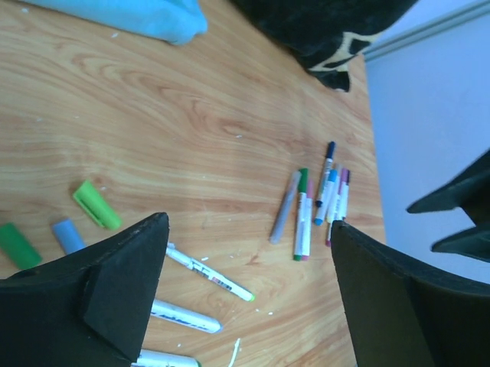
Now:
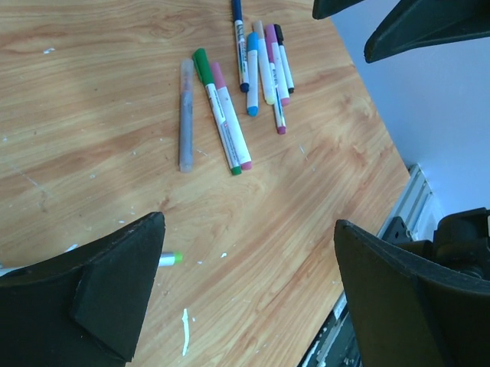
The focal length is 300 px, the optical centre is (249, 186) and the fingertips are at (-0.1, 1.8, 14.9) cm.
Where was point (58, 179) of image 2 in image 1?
[215, 212]
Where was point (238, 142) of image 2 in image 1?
[305, 239]
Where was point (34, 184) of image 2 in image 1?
[205, 209]
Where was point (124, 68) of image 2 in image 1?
[265, 161]
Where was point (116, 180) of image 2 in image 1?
[238, 228]
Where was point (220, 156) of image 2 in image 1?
[291, 242]
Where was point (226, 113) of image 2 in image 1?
[305, 216]
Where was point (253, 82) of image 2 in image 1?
[325, 202]
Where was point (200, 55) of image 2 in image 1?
[304, 171]
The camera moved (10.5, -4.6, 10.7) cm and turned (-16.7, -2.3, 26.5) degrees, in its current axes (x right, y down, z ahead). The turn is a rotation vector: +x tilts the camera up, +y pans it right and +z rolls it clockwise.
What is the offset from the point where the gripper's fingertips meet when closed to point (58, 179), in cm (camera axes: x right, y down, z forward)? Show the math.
Match in image 1: (215, 212)
Lens distortion: small
With the camera's turn undone = (215, 212) rotated by (16.7, 2.3, -26.5) degrees = (222, 137)
Disparity in x = 222 - 58 = 164 px
Pixels from centre = 222 - 249 = -27 px
Depth = (focal length × move right - pixels from centre × move ahead) / disparity = (300 × 10.5 - (-27) × 10.7) / 164 = (3150 - (-288.9)) / 164 = 3438.9 / 164 = 21.0 cm
Right of the camera ≈ -13.6 cm
Down from the camera ≈ -0.5 cm
Offset = (right, down, depth) - fingertips = (-13.6, -0.5, 21.0) - (-0.1, 1.8, 14.9) = (-13.5, -2.3, 6.1) cm
Between the fingers? no
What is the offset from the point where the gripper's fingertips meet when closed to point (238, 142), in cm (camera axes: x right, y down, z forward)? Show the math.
Match in image 1: (305, 239)
Lens distortion: small
With the camera's turn undone = (305, 239) rotated by (16.7, 2.3, -26.5) degrees = (315, 120)
Disparity in x = 315 - 238 = 77 px
Pixels from centre = 315 - 249 = 66 px
Depth = (focal length × move right - pixels from centre × move ahead) / disparity = (300 × 10.5 - 66 × 10.7) / 77 = (3150 - 706.2) / 77 = 2443.8 / 77 = 31.7 cm
Right of the camera = (x - centre x) × depth / focal length = (238 - 249) × 31.7 / 300 = -1.2 cm
Down from the camera = (y - centre y) × depth / focal length = (142 - 186) × 31.7 / 300 = -4.6 cm
Offset = (right, down, depth) - fingertips = (-1.2, -4.6, 31.7) - (-0.1, 1.8, 14.9) = (-1.1, -6.4, 16.8) cm
Between the fingers? no
